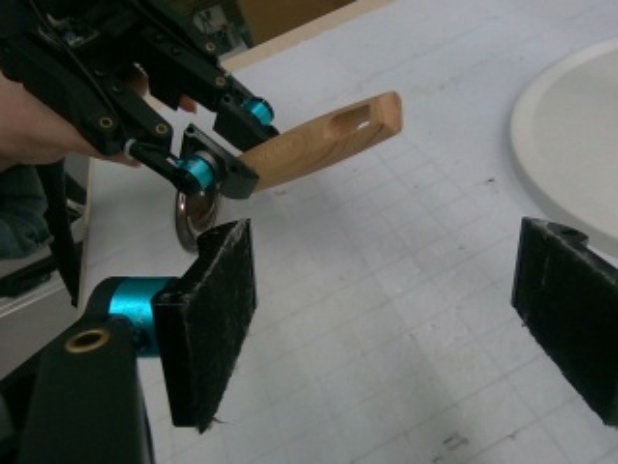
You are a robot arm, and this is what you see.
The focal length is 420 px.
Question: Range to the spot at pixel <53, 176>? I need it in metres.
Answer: 0.333 metres

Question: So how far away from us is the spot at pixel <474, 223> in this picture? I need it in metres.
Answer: 0.222 metres

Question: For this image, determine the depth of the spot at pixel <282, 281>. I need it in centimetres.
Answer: 23.9 centimetres

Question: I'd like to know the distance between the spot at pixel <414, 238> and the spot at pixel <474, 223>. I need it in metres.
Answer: 0.033 metres

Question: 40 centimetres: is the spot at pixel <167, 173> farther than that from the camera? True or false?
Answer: false

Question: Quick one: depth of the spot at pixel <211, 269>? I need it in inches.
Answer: 3.3 inches

